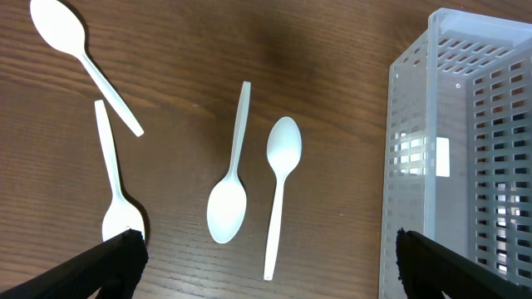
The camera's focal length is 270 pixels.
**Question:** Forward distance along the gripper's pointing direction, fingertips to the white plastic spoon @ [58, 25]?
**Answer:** 23.2 centimeters

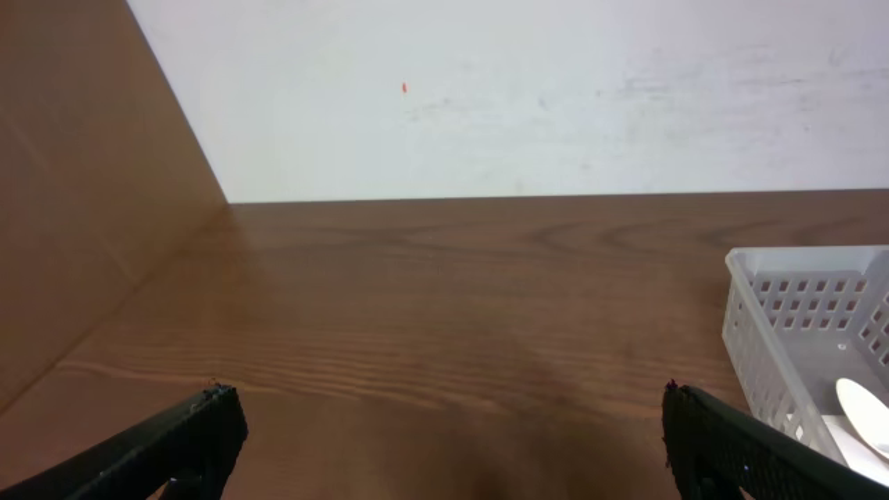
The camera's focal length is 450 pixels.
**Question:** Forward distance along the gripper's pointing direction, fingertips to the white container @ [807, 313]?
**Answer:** 25.2 centimeters

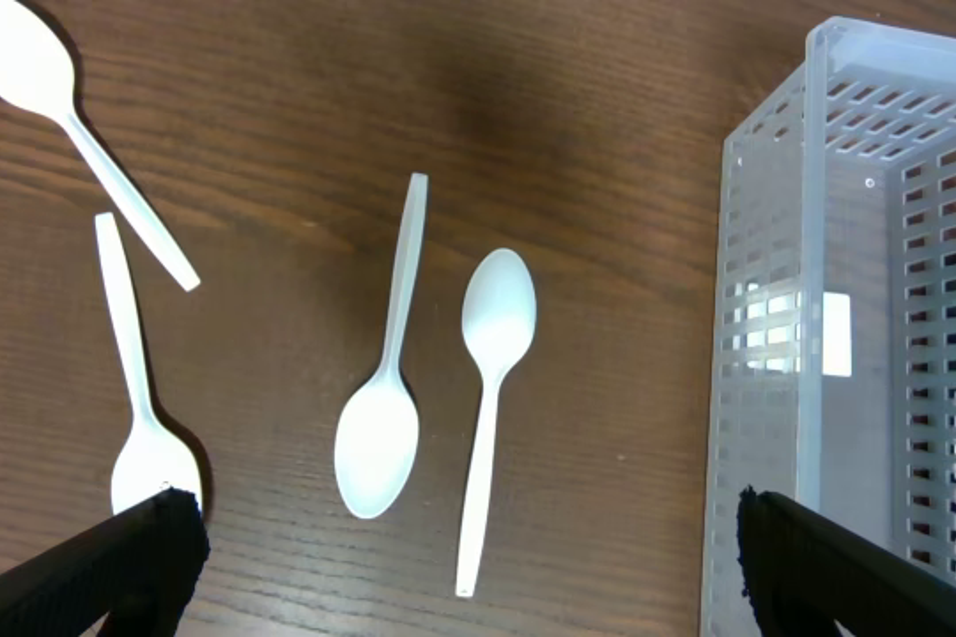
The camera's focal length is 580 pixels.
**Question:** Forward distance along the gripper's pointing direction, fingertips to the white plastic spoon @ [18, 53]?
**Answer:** 23.2 centimeters

